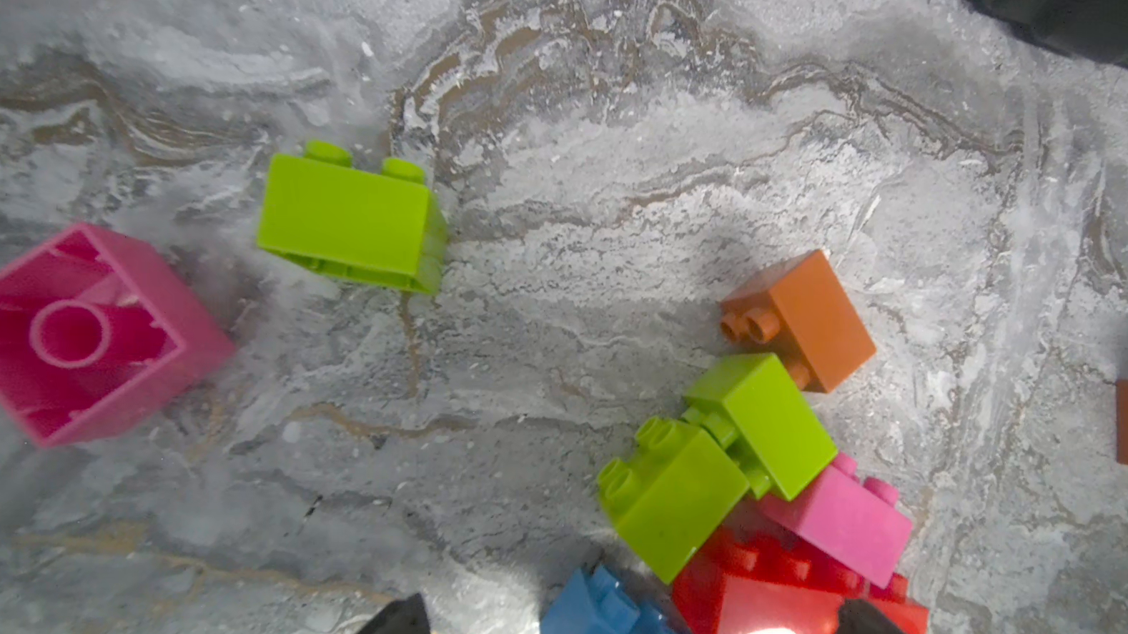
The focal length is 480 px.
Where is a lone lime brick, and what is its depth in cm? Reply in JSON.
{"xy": [349, 221], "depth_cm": 10.4}
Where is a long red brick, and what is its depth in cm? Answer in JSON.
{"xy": [766, 624], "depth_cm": 12.4}
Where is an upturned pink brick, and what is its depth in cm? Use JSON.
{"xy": [83, 330], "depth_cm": 10.4}
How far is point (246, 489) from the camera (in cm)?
12.5
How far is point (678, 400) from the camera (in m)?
0.152
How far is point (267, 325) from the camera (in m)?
0.127
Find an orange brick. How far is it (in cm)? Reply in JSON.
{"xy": [810, 317], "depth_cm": 12.7}
